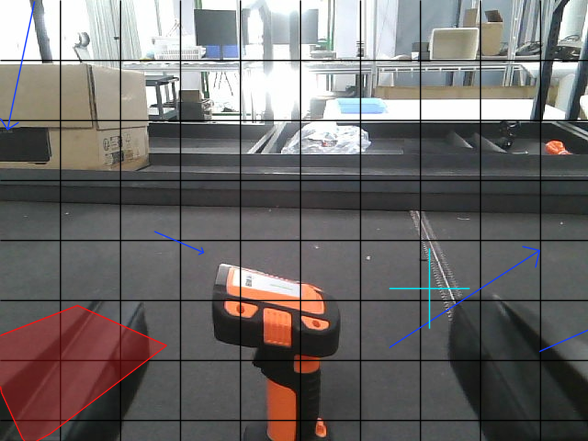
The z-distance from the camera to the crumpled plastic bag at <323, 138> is 161.8 cm.
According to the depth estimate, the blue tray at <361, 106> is 225.5 cm from the camera.
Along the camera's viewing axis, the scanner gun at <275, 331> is 33.0 cm out.
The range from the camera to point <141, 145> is 120.7 cm.
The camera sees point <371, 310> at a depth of 61.6 cm.
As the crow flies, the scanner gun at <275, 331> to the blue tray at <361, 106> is 204.5 cm.
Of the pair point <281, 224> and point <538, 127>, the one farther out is point <538, 127>.
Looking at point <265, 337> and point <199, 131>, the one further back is point <199, 131>.
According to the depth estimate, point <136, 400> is 47.8 cm from the camera.
